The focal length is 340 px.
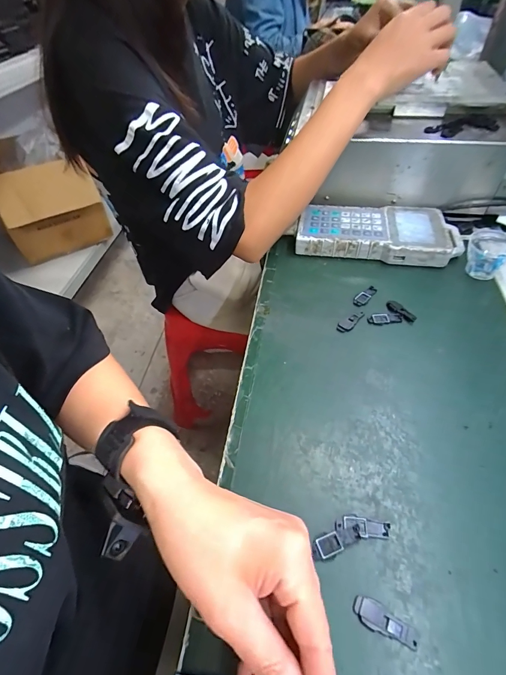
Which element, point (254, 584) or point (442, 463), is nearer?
point (254, 584)

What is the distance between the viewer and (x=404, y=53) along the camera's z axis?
426 millimetres

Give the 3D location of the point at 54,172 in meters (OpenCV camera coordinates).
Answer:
(-0.654, -0.544, 1.123)

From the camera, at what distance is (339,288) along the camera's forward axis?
442mm

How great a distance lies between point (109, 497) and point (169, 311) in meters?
0.59

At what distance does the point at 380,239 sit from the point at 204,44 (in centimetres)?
48.6

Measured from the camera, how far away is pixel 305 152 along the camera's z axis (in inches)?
17.11

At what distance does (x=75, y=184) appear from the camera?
1.15 metres

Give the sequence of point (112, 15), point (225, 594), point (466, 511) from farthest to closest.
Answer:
point (112, 15), point (466, 511), point (225, 594)

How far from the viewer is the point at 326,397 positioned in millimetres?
343

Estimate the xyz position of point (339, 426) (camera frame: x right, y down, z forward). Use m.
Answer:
(0.081, 0.084, 0.321)

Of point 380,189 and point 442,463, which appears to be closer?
point 442,463

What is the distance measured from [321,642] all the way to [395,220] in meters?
0.47

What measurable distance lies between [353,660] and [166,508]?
0.16m

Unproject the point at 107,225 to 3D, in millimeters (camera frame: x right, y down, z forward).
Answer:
(-524, -403, 1220)

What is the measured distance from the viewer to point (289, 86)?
0.72 m

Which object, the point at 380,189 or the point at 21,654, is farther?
the point at 380,189

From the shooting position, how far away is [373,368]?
0.36m

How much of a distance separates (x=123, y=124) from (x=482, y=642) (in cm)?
59.8

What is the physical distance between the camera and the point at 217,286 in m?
0.67

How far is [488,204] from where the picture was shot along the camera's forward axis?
48.4cm

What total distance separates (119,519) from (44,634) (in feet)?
0.21

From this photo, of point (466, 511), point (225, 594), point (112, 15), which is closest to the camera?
point (225, 594)
